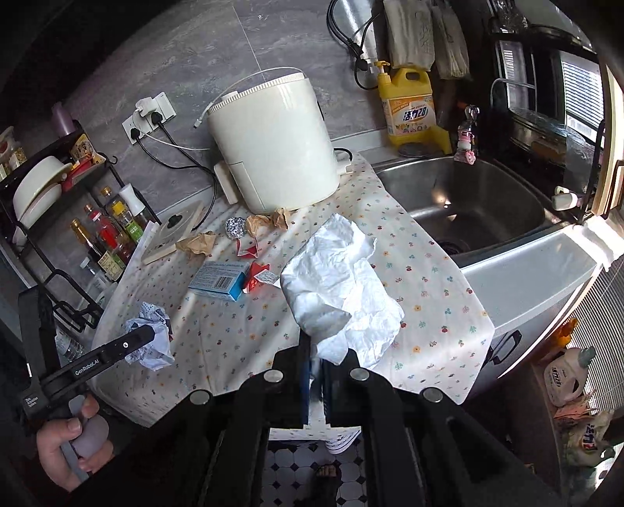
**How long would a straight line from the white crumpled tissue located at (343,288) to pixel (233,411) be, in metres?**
0.081 metres.

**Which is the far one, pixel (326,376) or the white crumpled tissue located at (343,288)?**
The white crumpled tissue located at (343,288).

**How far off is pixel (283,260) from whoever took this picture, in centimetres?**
37.3 centimetres.

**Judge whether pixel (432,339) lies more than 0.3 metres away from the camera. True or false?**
False.

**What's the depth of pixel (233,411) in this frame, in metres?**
0.061 metres.

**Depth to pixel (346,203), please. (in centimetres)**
41.4 centimetres.

